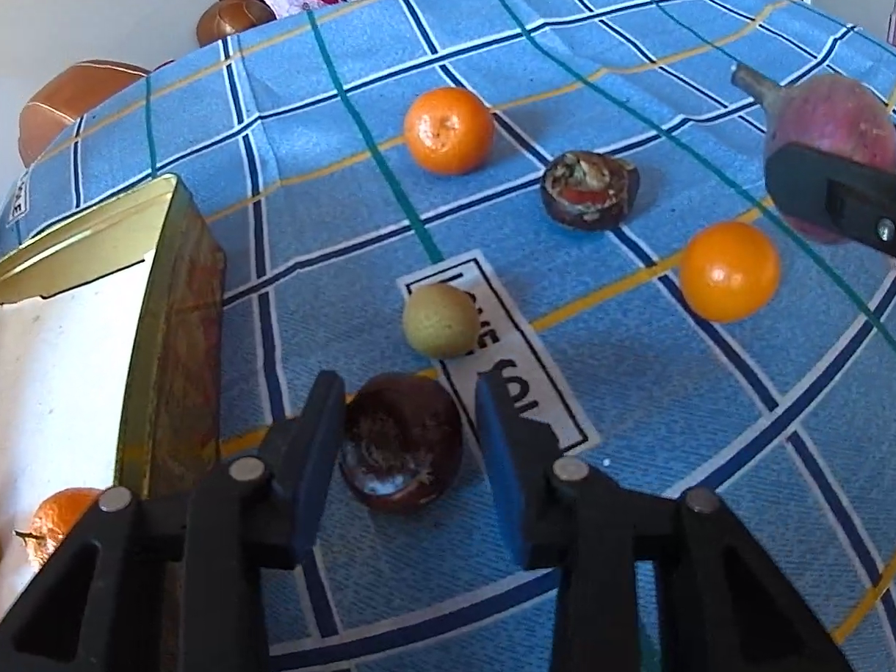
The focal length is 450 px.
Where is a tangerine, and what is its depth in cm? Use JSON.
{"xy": [449, 128], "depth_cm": 21.0}
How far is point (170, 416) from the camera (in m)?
0.121
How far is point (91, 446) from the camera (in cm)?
14.6
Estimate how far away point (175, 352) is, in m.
0.139
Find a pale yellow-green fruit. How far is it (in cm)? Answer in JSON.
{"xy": [441, 321], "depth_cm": 14.5}
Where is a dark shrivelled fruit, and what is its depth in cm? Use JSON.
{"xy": [399, 460], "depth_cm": 10.7}
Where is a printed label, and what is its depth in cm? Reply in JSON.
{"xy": [510, 344], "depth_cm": 15.3}
